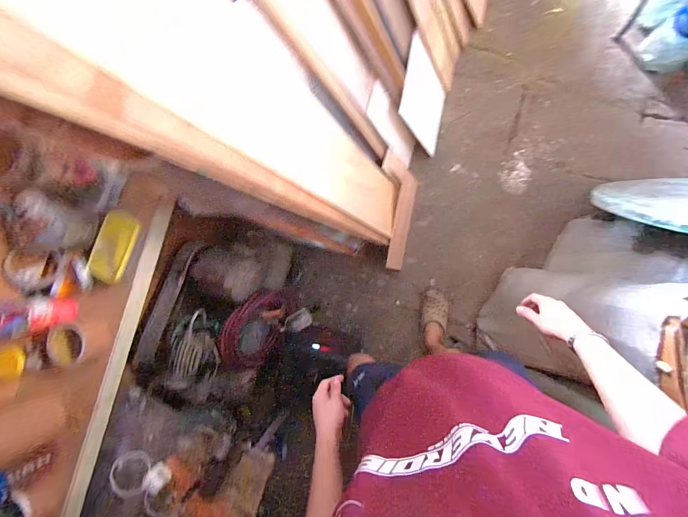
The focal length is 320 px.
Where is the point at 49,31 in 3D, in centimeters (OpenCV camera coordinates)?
(-33.5, -25.8, 36.6)

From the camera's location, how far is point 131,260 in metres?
0.692

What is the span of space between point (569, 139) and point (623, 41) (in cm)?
45.6

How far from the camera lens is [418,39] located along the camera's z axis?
114.6cm

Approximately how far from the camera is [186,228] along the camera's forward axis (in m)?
1.027

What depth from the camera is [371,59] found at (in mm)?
967

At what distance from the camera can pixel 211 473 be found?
2.762 feet

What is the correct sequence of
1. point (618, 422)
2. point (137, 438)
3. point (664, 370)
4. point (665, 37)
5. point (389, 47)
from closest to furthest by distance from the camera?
point (618, 422) → point (664, 370) → point (137, 438) → point (389, 47) → point (665, 37)

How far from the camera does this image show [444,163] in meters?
1.432

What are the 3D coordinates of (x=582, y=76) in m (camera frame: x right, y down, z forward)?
(1.001, -0.761, 1.352)

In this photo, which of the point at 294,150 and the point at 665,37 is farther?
the point at 665,37

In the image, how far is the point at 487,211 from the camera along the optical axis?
1.409 m

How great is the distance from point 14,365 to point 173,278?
0.425m

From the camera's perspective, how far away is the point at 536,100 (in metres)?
1.409

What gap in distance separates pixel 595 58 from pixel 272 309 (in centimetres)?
166.7

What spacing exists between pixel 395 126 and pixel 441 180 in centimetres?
35.9

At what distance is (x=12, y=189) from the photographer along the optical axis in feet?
1.861

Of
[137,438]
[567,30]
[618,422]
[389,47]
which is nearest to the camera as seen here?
[618,422]

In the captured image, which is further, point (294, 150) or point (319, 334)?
point (319, 334)

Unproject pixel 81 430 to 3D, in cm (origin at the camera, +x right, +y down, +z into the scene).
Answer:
(-58.0, 38.1, 71.3)

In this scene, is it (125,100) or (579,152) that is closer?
(125,100)

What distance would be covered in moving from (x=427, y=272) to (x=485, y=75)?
0.918m

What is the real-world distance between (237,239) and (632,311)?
1.156 m
